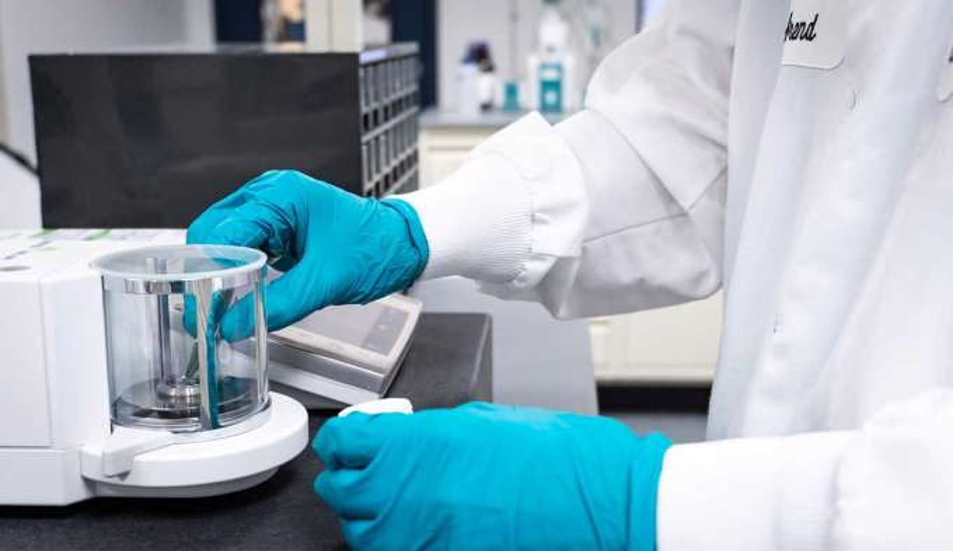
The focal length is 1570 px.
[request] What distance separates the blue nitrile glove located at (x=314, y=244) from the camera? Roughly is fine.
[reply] 105 centimeters
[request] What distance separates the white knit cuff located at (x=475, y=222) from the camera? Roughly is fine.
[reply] 112 centimeters
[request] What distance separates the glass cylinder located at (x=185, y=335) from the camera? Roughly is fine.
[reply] 93 centimeters
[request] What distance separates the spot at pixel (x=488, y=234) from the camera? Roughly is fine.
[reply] 112 centimeters
